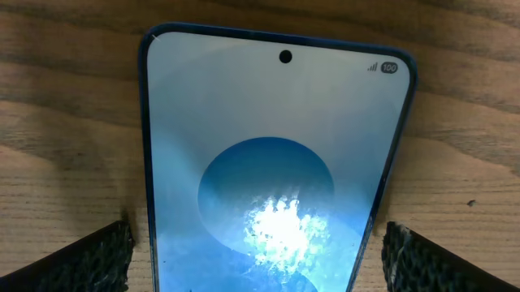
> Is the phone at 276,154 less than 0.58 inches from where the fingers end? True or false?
false
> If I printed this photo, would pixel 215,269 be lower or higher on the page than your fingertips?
lower
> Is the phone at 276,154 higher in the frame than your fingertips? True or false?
true
